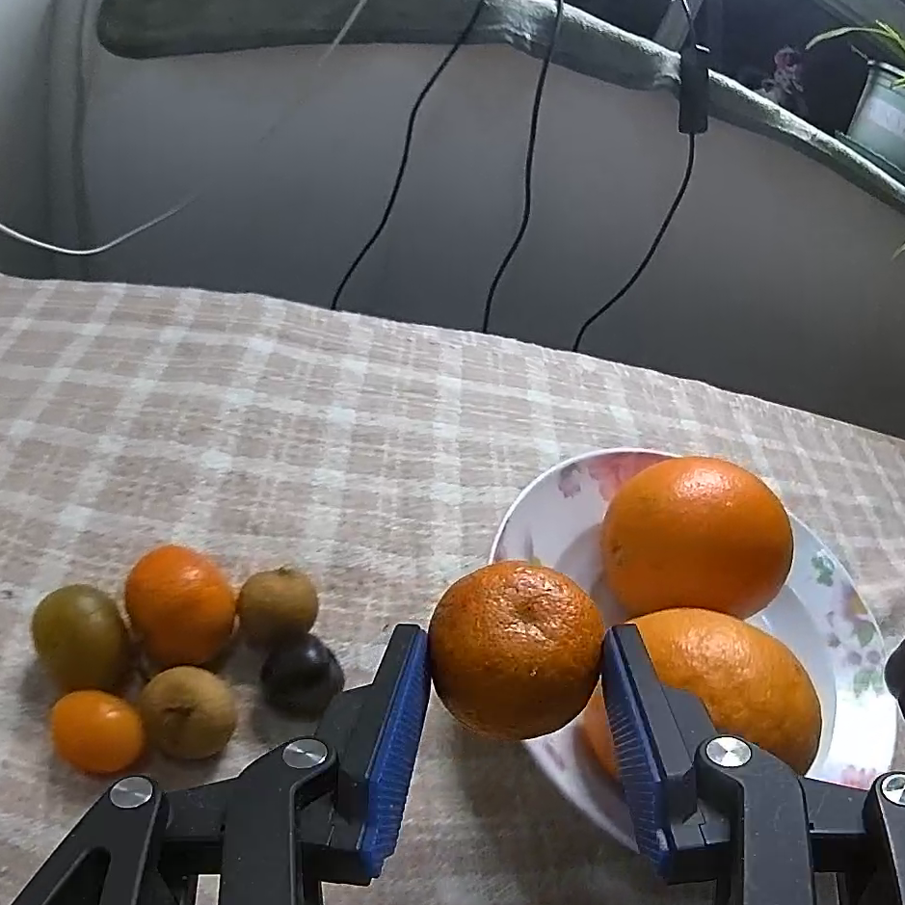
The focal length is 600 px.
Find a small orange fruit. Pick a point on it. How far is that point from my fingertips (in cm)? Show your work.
Where the fingertips would meet: at (515, 642), depth ~ 13.1 cm
Small orange fruit: at (515, 637), depth ~ 11.1 cm
Forward = object depth - fingertip depth = 11.1 - 13.1 = -2.0 cm
Right of the fingertips ~ 0.0 cm
Down from the fingertips ~ -0.6 cm
Distance = sqrt(forward**2 + right**2 + down**2) = sqrt((-2.0)**2 + 0.0**2 + (-0.6)**2) = 2.1 cm
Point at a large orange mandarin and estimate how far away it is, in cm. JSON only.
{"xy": [697, 532], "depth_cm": 19.0}
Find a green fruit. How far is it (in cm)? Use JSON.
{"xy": [81, 637], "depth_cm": 13.2}
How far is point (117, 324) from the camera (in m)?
0.247
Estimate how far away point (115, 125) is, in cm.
31.4
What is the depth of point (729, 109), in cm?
36.0
